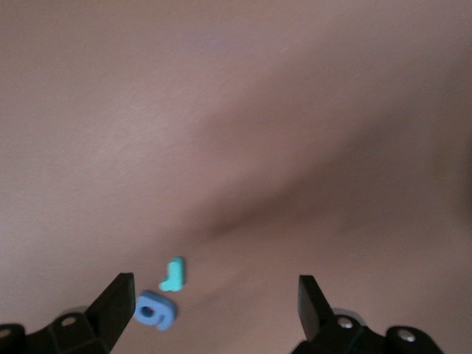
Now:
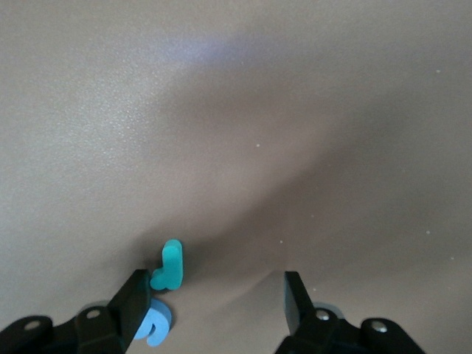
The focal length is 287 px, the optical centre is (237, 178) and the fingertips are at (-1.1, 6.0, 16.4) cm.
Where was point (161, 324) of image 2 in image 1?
[167, 314]
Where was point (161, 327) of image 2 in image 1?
[167, 316]
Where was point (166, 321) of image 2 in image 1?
[171, 313]
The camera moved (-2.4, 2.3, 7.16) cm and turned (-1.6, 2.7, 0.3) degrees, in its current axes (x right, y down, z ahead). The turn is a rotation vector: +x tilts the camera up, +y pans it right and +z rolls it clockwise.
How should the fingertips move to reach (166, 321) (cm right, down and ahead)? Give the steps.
In image 1: (171, 313)
Lens distortion: small
With the camera's turn undone = (171, 313) rotated by (1.6, -2.7, -0.3) degrees = (158, 305)
Disparity in y = 305 - 321 = -16 px
Pixels from centre = 305 - 178 = 127 px
Depth = (focal length × move down - pixels from centre × move ahead) / disparity = (287 × 2.3 - 127 × 7.16) / (-16) = (660.1 - 909.32) / (-16) = -249.22 / (-16) = 15.6 cm
Right of the camera = (x - centre x) × depth / focal length = (166 - 237) × 15.6 / 287 = -3.9 cm
Down from the camera = (y - centre y) × depth / focal length = (321 - 178) × 15.6 / 287 = 7.8 cm
Offset = (right, down, depth) - fingertips = (-3.9, 7.8, 15.6) - (-1.1, 6.0, 16.4) = (-2.8, 1.8, -0.8) cm
Between the fingers? no
